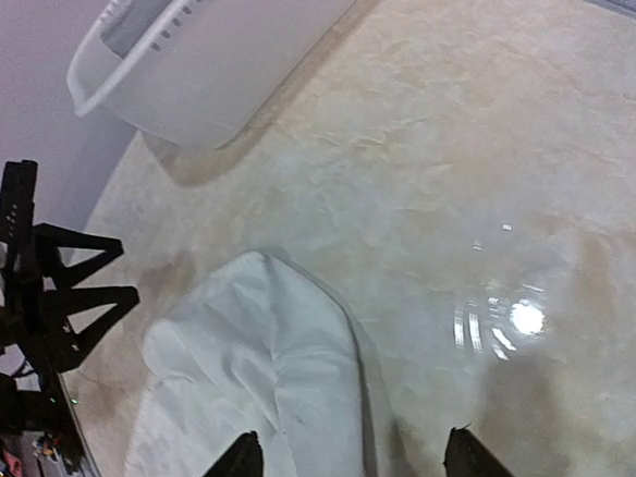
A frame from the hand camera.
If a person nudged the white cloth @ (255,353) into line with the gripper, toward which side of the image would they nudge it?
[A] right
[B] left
[A]
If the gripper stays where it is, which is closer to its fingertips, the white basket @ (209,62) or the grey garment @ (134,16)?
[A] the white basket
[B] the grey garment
[A]
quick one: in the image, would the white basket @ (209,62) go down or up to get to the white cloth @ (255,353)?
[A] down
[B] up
[A]
